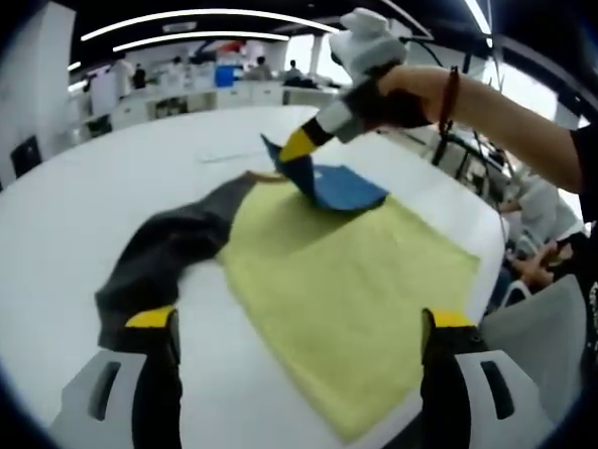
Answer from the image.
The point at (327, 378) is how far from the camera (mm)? 159
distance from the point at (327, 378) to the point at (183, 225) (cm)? 25.4
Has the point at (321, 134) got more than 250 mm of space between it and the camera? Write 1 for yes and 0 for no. 0
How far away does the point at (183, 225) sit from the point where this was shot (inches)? 10.3
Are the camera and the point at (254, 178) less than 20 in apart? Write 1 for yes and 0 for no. 1
